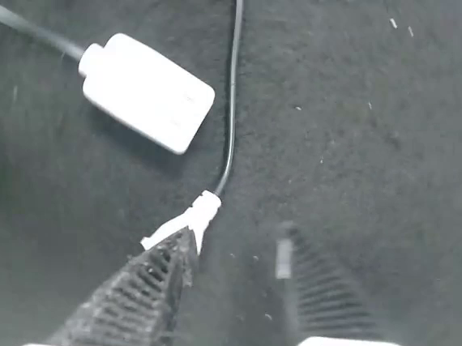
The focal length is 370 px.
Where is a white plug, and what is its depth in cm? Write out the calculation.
Pixel: (141, 88)
Opposite edges: (84, 54), (200, 123)
Size in pixels = √((200 - 84)² + (123 - 54)²) = 135 px
Physical size ≈ 5.7 cm
Depth = focal length · physical size / size in pixels = 370 · 5.7 / 135 = 15.6 cm
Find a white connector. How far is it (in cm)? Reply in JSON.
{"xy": [198, 215], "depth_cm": 16.7}
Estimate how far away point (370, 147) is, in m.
0.183
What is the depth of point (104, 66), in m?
0.152
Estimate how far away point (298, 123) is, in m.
0.178
